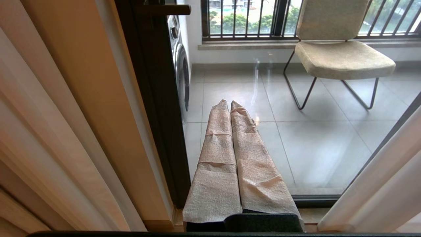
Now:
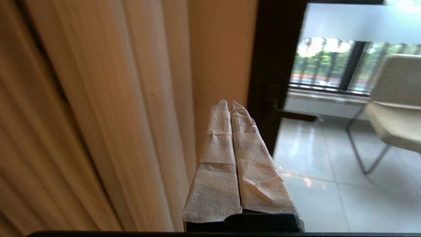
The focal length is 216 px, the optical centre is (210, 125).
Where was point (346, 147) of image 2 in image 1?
[283, 89]
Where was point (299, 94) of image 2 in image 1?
[235, 44]
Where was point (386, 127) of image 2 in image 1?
[312, 61]
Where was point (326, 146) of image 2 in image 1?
[265, 91]
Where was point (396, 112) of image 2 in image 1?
[320, 47]
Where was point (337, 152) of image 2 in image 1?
[276, 95]
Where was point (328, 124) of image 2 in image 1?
[266, 71]
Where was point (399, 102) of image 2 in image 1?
[324, 38]
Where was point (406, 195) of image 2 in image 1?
[334, 122]
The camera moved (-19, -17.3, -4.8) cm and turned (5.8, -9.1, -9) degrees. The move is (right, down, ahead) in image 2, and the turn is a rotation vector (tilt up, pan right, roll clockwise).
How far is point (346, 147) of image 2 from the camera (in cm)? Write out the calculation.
In image 1: (283, 89)
Lens distortion: small
Corrected for the turn = (283, 89) rotated by (-5.8, 9.1, 9) degrees = (326, 125)
Parallax in y = 125 - 147 = -22 px
Pixels from centre = 125 - 125 = 0 px
Depth = (focal length * move down - pixels from centre * move ahead) / parallax = (216 * (-17.3) - 0 * (-4.8)) / (-22) = (-3736.8 - 0) / (-22) = -3736.8 / (-22) = 169.9 cm
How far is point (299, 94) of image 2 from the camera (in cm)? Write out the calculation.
In image 1: (235, 44)
Lens distortion: small
Corrected for the turn = (235, 44) rotated by (-5.8, 9.1, 9) degrees = (280, 73)
Parallax in y = 73 - 94 = -21 px
Pixels from centre = 73 - 125 = -52 px
Depth = (focal length * move down - pixels from centre * move ahead) / parallax = (216 * (-17.3) - (-52) * (-4.8)) / (-21) = (-3736.8 - 249.6) / (-21) = -3986.4 / (-21) = 189.8 cm
